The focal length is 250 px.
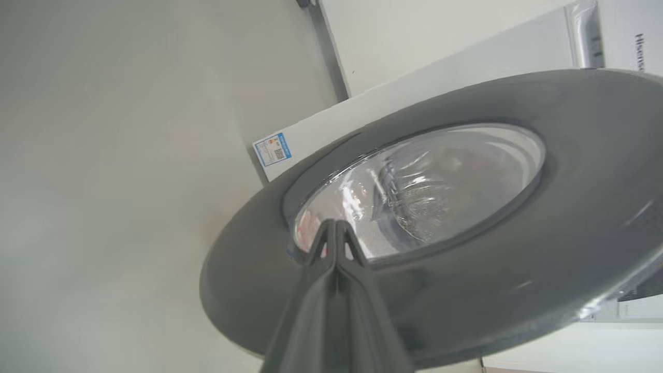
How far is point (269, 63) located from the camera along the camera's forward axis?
2.582ft

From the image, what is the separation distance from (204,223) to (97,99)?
0.931ft

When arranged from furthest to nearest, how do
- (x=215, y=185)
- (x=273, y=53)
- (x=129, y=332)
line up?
1. (x=273, y=53)
2. (x=215, y=185)
3. (x=129, y=332)

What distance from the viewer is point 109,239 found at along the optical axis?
0.39 meters

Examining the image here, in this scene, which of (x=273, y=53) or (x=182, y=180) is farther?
(x=273, y=53)

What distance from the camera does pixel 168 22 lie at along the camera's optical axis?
0.52m

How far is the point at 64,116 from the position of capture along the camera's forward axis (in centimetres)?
35.7

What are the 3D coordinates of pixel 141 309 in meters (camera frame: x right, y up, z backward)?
(-0.335, -0.191, -0.421)

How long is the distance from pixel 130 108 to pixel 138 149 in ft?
0.25

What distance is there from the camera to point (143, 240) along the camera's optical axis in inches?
17.19

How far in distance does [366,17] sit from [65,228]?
1043 mm

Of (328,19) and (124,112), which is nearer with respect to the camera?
(124,112)

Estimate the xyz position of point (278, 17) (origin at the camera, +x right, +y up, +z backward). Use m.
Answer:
(-0.197, 0.635, -0.864)

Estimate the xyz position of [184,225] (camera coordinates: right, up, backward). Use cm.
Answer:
(-30.3, -5.4, -50.3)

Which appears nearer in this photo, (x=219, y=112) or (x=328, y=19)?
(x=219, y=112)

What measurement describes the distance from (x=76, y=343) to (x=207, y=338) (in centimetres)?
21.9

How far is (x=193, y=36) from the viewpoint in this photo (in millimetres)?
567

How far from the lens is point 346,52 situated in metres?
0.99

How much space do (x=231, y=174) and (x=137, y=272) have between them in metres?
0.28

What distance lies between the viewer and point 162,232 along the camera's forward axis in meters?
0.47

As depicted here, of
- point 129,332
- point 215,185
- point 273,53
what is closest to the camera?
point 129,332

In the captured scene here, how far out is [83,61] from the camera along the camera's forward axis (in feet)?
1.26

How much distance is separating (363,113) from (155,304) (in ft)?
1.77
